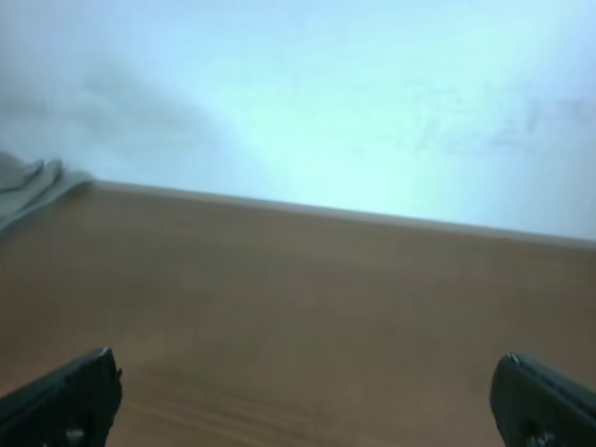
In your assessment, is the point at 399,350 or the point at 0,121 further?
the point at 0,121

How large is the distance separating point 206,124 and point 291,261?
0.284 meters

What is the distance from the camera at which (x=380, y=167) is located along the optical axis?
61.1cm

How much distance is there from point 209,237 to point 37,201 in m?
0.315

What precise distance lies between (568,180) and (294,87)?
409 mm

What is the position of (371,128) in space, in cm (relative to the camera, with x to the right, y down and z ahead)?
(10.9, -14.0, 59.0)

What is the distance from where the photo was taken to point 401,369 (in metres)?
0.366

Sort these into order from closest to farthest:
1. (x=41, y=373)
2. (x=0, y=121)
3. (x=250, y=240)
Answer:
(x=41, y=373) → (x=250, y=240) → (x=0, y=121)

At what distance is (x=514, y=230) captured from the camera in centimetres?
60.1

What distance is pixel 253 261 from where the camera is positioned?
0.525 m

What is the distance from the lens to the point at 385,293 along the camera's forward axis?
1.532 ft

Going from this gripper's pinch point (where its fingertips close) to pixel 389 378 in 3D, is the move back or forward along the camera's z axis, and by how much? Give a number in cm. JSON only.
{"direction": "forward", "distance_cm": 26.3}

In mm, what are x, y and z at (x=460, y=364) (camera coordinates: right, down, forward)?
(151, 131, 371)

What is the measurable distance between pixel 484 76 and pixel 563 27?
0.099 meters

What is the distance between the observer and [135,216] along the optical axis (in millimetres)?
635

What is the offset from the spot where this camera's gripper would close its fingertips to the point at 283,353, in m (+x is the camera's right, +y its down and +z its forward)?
(-0.015, 0.089, 0.288)

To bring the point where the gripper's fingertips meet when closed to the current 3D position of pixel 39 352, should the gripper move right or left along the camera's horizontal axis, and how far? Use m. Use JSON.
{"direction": "left", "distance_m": 0.245}

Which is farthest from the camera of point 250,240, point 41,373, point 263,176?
point 263,176

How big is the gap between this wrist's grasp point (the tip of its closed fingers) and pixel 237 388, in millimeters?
279

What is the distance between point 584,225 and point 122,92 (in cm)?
74.7

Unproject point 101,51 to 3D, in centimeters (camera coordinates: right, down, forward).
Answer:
(-31.7, -27.7, 64.9)

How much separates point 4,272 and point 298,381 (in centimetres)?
39.7

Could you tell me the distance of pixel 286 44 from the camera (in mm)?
570

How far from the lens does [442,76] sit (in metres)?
0.535

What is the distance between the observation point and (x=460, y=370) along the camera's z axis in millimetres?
365

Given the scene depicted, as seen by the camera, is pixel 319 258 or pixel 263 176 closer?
pixel 319 258

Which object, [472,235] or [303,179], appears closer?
[472,235]
